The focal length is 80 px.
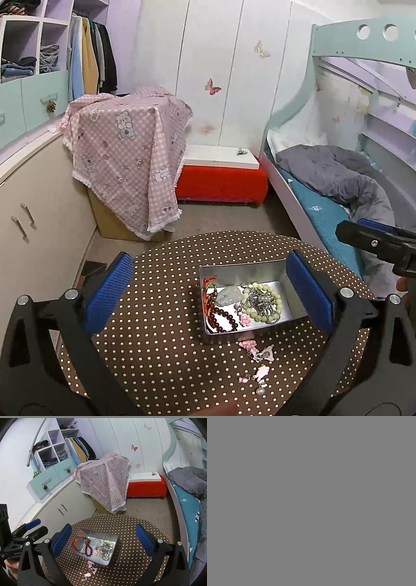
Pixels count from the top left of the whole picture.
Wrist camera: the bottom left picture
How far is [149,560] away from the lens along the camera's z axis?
0.517 ft

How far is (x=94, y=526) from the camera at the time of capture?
33.5 centimetres

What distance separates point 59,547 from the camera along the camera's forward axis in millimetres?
67

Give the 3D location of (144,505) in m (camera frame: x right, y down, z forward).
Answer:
(0.671, 0.062, 1.187)

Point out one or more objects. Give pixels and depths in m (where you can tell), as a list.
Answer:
- red cord bracelet (77, 542)
- pale jade pendant (95, 542): 0.265 m
- pale green bead bracelet (103, 551)
- dark red bead bracelet (88, 550)
- small pink bear charm (95, 553): 0.234 m
- pink checked cloth (103, 480): 0.894 m

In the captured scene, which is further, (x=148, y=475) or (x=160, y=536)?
(x=148, y=475)

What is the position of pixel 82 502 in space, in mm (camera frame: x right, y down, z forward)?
(-294, 1, 1115)

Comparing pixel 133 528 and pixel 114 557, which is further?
pixel 133 528

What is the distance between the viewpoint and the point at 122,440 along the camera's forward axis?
40.68 inches

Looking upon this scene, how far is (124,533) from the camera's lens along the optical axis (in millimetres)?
264

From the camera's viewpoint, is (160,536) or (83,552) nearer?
(160,536)

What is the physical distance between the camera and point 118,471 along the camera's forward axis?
101.0cm

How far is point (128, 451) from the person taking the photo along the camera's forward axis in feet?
3.748

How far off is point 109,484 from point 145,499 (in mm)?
826

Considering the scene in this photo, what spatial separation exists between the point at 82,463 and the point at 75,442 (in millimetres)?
393

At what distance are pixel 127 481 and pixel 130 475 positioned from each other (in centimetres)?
23.6

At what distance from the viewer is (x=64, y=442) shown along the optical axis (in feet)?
2.729

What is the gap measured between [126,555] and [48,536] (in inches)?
31.82
